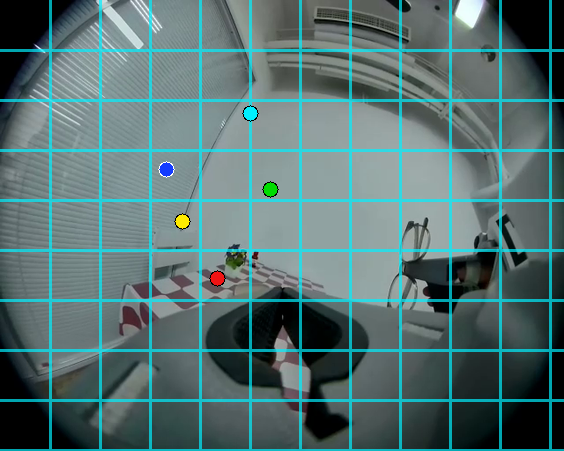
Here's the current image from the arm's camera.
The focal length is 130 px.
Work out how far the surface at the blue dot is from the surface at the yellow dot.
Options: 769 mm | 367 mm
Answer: 367 mm
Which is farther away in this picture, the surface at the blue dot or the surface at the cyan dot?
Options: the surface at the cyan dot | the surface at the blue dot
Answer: the surface at the cyan dot
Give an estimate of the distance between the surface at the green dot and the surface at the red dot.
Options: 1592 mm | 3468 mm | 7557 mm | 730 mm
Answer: 730 mm
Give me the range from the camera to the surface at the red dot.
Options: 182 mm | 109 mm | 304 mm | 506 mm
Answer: 506 mm
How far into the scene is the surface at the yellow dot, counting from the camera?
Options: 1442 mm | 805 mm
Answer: 805 mm
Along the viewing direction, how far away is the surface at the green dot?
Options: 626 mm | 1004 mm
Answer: 1004 mm
